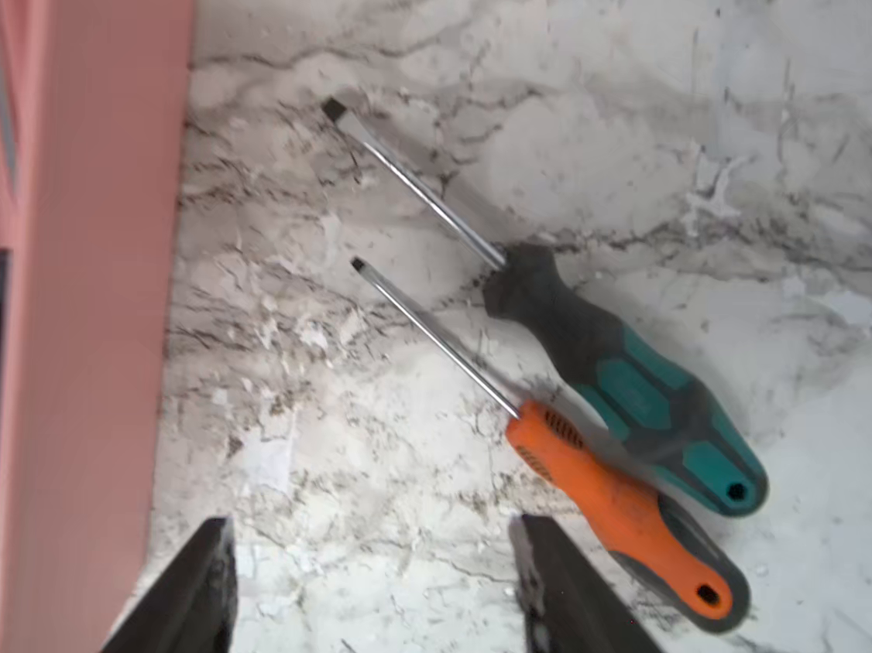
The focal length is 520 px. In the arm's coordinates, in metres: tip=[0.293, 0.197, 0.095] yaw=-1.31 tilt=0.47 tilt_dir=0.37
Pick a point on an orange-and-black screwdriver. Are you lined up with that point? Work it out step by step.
Orange-and-black screwdriver: pixel (621, 507)
Spot straight below the gripper: (377, 411)
Error right in the picture ≈ 0.074 m
Error up in the picture ≈ -0.020 m
Picture right, in the arm's axes = (cos(yaw), sin(yaw)) = (cos(-1.31), sin(-1.31)) = (0.258, -0.966)
Picture up, in the arm's axes = (-sin(yaw), cos(yaw)) = (0.966, 0.258)
Move = error right · picture right + error up · picture up = 0.074 · (0.258, -0.966) + (-0.020) · (0.966, 0.258) = (0.000, -0.077) m
New position = tip + move = (0.293, 0.197) + (0.000, -0.077) = (0.293, 0.120) m
Length of the move = √(0.000² + (-0.077)²) = 0.077 m
Lined up (within 0.02 m)? 0.077 ≥ 0.02, so no
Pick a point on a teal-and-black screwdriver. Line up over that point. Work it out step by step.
Teal-and-black screwdriver: pixel (621, 375)
Spot straight below the gripper: (377, 411)
Error right in the picture ≈ 0.072 m
Error up in the picture ≈ 0.019 m
Picture right, in the arm's axes = (cos(yaw), sin(yaw)) = (cos(-1.31), sin(-1.31)) = (0.258, -0.966)
Picture up, in the arm's axes = (-sin(yaw), cos(yaw)) = (0.966, 0.258)
Move = error right · picture right + error up · picture up = 0.072 · (0.258, -0.966) + 0.019 · (0.966, 0.258) = (0.037, -0.065) m
New position = tip + move = (0.293, 0.197) + (0.037, -0.065) = (0.330, 0.132) m
Length of the move = √(0.037² + (-0.065)²) = 0.075 m
Already lined up (within 0.02 m)? 0.075 ≥ 0.02, so no
